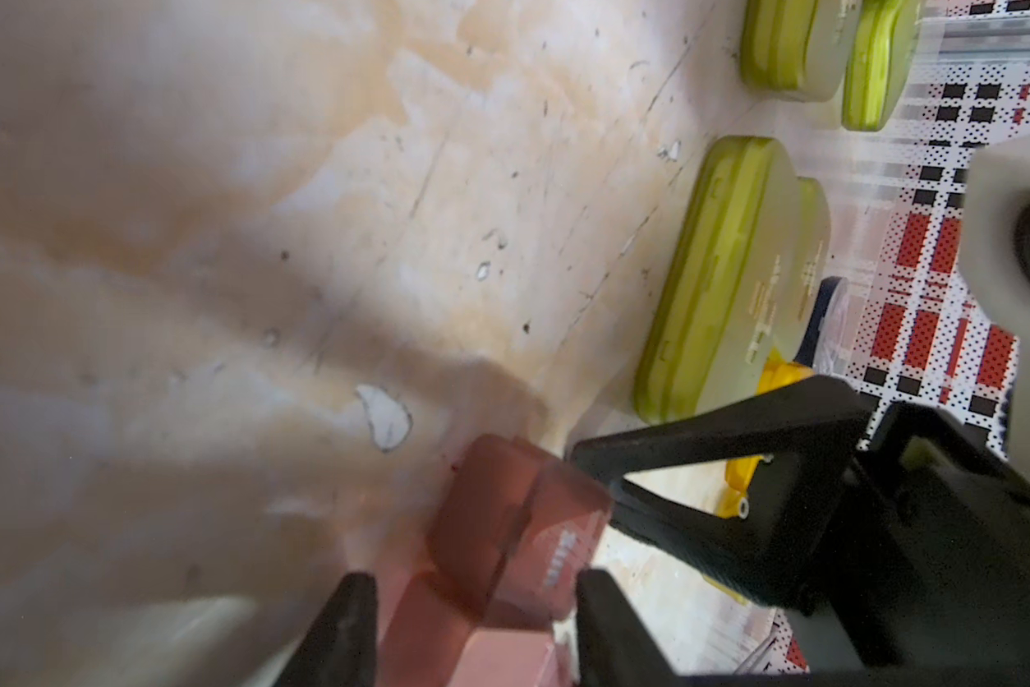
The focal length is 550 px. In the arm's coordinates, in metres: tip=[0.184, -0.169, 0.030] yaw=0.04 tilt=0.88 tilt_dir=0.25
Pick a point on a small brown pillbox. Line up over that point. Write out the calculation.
Small brown pillbox: pixel (502, 541)
Spot straight below the gripper: (392, 542)
Offset right in the picture ~ 0.012 m
Offset up in the picture ~ 0.003 m
Picture right, in the arm's axes = (cos(yaw), sin(yaw)) = (cos(0.04), sin(0.04)) = (0.999, 0.040)
Picture up, in the arm's axes = (-sin(yaw), cos(yaw)) = (-0.040, 0.999)
Move = offset right * picture right + offset up * picture up = 0.012 * (0.999, 0.040) + 0.003 * (-0.040, 0.999) = (0.012, 0.003) m
New position = tip + move = (0.184, -0.169) + (0.012, 0.003) = (0.196, -0.166) m
Length of the move = sqrt(0.012**2 + 0.003**2) = 0.012 m
Lined up to begin with (within 0.02 m)? 0.012 < 0.02, so yes
